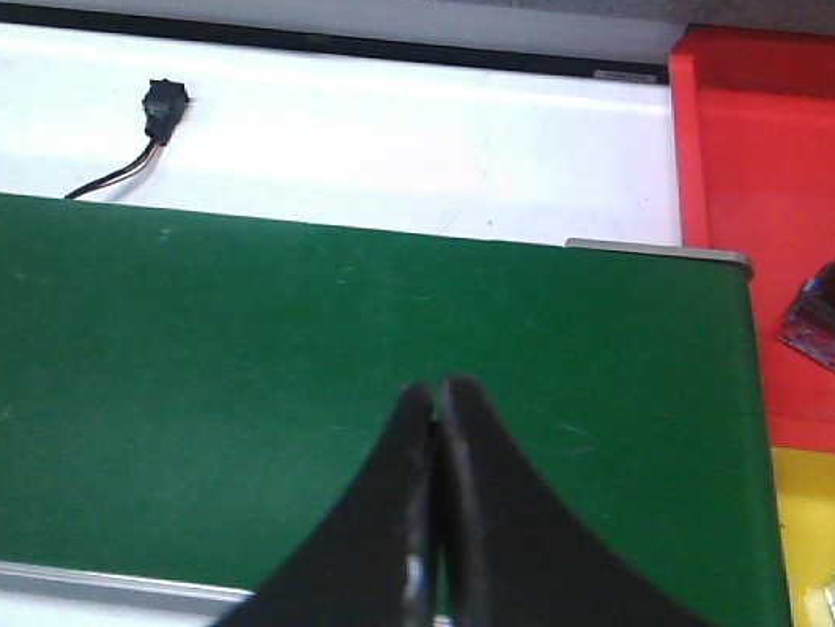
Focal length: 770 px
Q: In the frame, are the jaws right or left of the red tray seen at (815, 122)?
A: left
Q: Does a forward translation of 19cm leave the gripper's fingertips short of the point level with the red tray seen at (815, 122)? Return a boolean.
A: true
